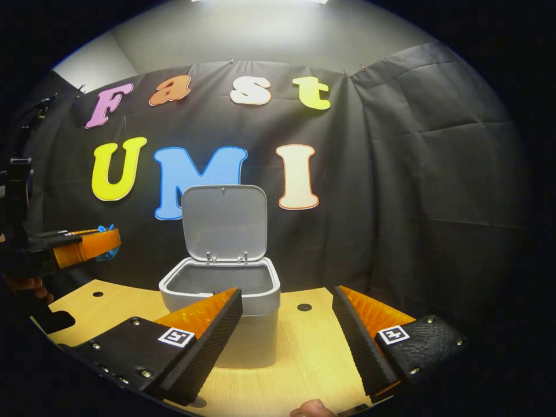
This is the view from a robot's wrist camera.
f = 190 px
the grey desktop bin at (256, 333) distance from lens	9.7 inches
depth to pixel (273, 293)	10.2 inches
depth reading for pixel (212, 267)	16.1 inches
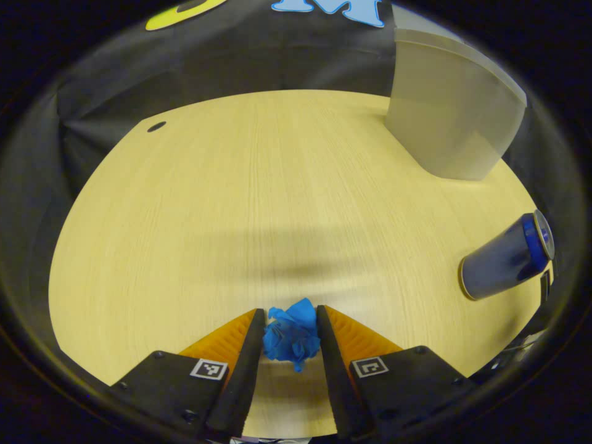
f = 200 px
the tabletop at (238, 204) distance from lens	8.2 inches
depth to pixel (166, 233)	7.3 inches
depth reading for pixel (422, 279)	6.3 inches
